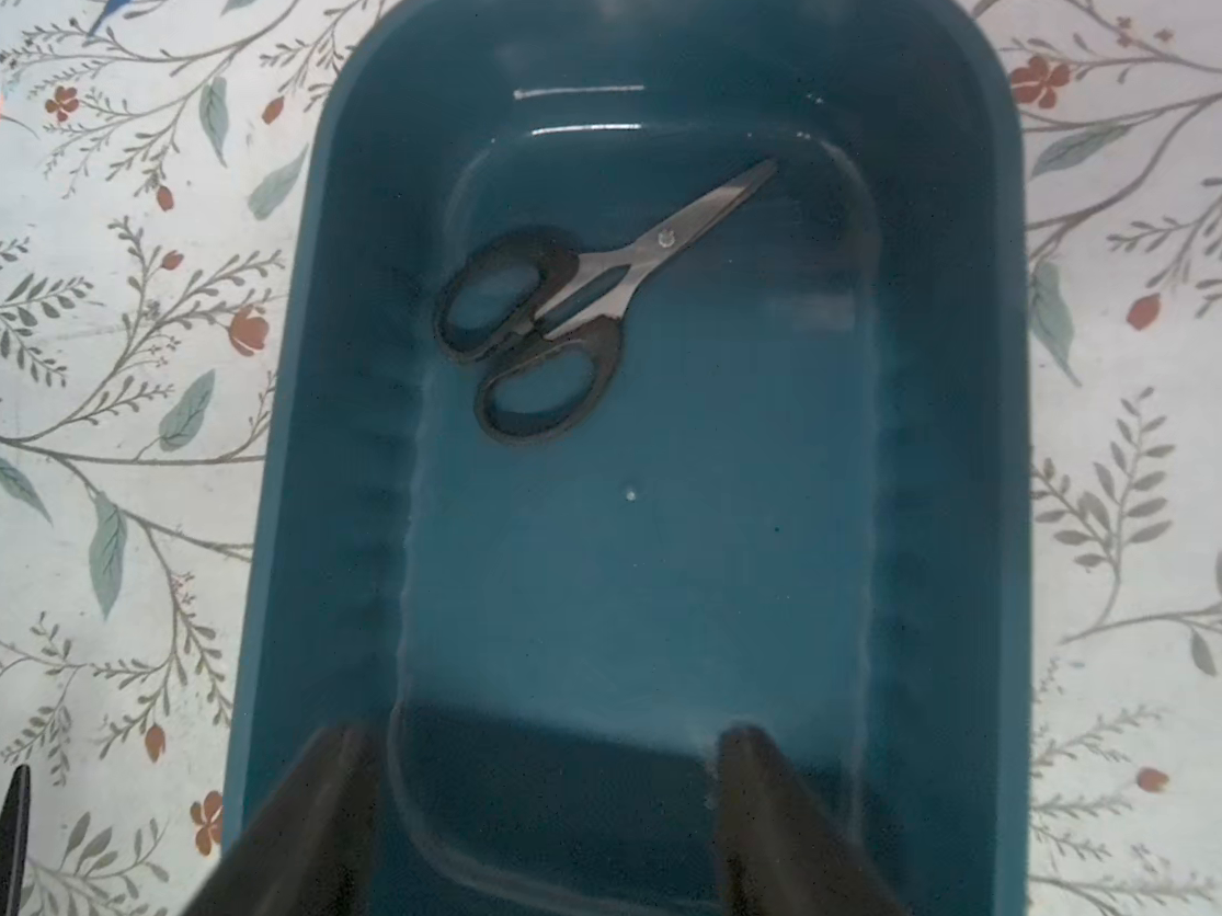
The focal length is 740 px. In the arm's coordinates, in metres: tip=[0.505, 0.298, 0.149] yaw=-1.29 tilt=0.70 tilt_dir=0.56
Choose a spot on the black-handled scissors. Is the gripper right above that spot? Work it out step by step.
Black-handled scissors: pixel (536, 332)
Going straight down, the gripper lands at: (640, 633)
Offset right in the picture ≈ -0.031 m
Offset up in the picture ≈ 0.087 m
Picture right, in the arm's axes = (cos(yaw), sin(yaw)) = (cos(-1.29), sin(-1.29)) = (0.277, -0.961)
Picture up, in the arm's axes = (-sin(yaw), cos(yaw)) = (0.961, 0.277)
Move = offset right × picture right + offset up × picture up = -0.031 × (0.277, -0.961) + 0.087 × (0.961, 0.277) = (0.075, 0.054) m
New position = tip + move = (0.505, 0.298) + (0.075, 0.054) = (0.580, 0.352) m
Length of the move = √(0.075² + 0.054²) = 0.092 m
Lined up (within 0.02 m)? 0.092 ≥ 0.02, so no
